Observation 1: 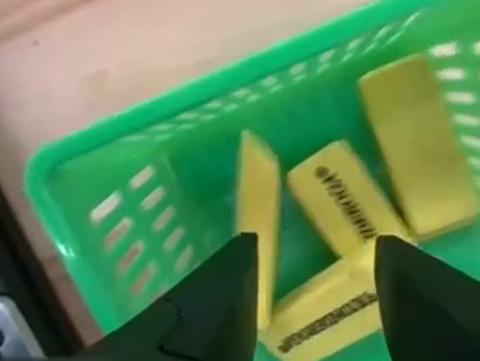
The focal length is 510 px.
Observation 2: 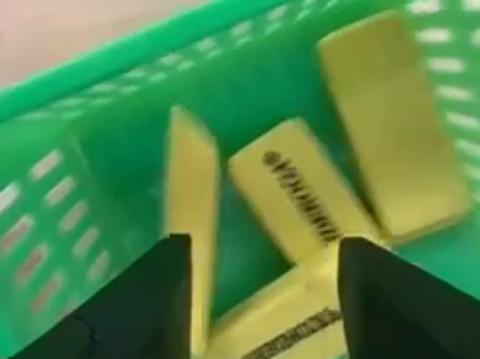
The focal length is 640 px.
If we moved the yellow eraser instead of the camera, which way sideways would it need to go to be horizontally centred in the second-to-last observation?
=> left
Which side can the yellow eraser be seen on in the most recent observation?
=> right
